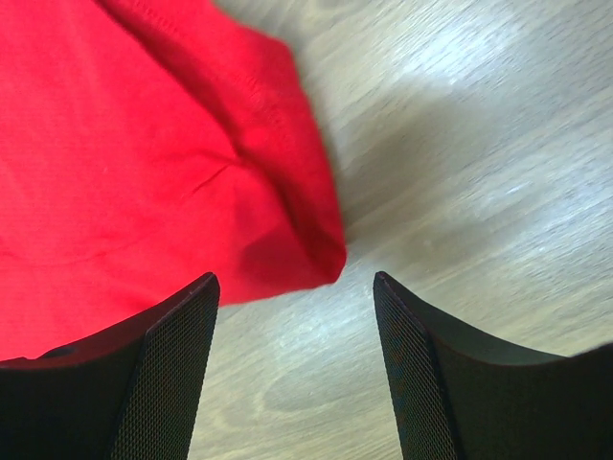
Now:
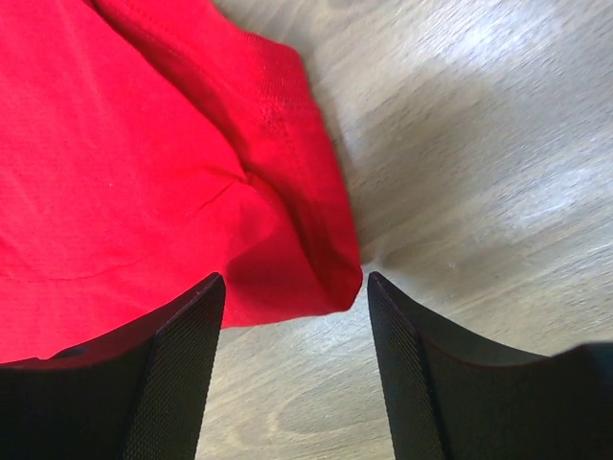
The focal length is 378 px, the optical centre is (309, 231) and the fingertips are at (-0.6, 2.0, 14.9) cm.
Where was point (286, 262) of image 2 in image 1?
[277, 241]
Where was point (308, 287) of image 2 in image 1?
[298, 263]
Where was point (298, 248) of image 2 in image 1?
[288, 228]
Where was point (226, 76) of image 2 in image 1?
[222, 66]
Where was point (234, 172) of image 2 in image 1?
[228, 157]
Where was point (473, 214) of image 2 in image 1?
[446, 195]
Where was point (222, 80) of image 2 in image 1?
[218, 70]
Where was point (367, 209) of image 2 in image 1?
[350, 192]
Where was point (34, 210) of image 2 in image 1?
[23, 197]
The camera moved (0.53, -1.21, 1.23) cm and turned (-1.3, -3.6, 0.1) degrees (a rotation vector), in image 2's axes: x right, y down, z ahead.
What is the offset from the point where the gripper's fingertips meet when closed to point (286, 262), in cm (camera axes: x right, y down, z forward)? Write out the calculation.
In image 1: (277, 241)
Lens distortion: small
Without the rotation = (277, 241) rotated by (1.3, 3.6, -0.1) degrees = (301, 232)
Parallax in y = 232 - 262 = -30 px
Pixels from centre = 232 - 231 = 1 px
Depth = (focal length * move down - pixels from centre * move ahead) / parallax = (378 * (-1.21) - 1 * 1.23) / (-30) = (-457.38 - 1.23) / (-30) = -458.61 / (-30) = 15.3 cm
Right of the camera = (x - centre x) * depth / focal length = (286 - 309) * 15.3 / 378 = -0.9 cm
Down from the camera = (y - centre y) * depth / focal length = (262 - 231) * 15.3 / 378 = 1.3 cm
From the fingertips = (right, down, depth) - fingertips = (-0.9, 1.3, 15.3) - (-0.6, 2.0, 14.9) = (-0.3, -0.7, 0.4) cm
Between the fingers? maybe
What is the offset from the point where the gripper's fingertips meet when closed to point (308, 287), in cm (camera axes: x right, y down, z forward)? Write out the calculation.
In image 1: (298, 263)
Lens distortion: small
Without the rotation = (298, 263) rotated by (1.3, 3.6, -0.1) degrees = (322, 254)
Parallax in y = 254 - 287 = -33 px
Pixels from centre = 254 - 231 = 23 px
Depth = (focal length * move down - pixels from centre * move ahead) / parallax = (378 * (-1.21) - 23 * 1.23) / (-33) = (-457.38 - 28.29) / (-33) = -485.67 / (-33) = 14.7 cm
Right of the camera = (x - centre x) * depth / focal length = (308 - 309) * 14.7 / 378 = 0.0 cm
Down from the camera = (y - centre y) * depth / focal length = (287 - 231) * 14.7 / 378 = 2.2 cm
From the fingertips = (right, down, depth) - fingertips = (0.0, 2.2, 14.7) - (-0.6, 2.0, 14.9) = (0.6, 0.2, -0.2) cm
Between the fingers? yes
